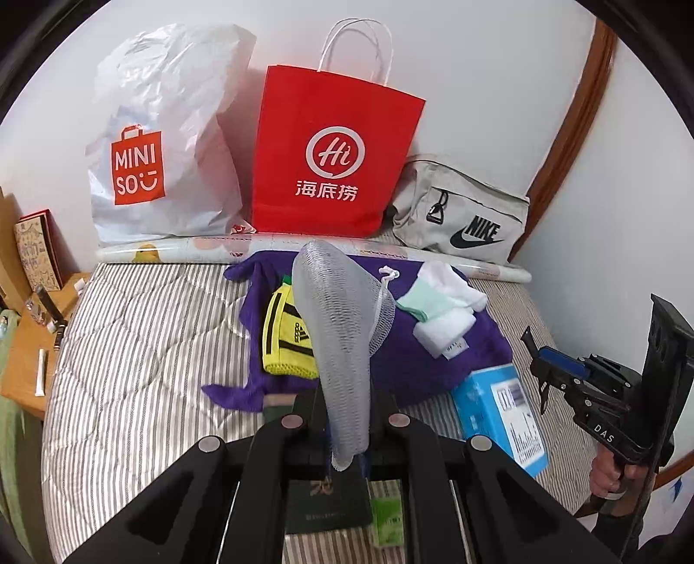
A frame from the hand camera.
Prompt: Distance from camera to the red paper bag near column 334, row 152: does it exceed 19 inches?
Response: nope

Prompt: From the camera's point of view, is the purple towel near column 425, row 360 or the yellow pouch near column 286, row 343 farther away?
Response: the purple towel

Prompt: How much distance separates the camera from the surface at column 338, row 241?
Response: 15.8 inches

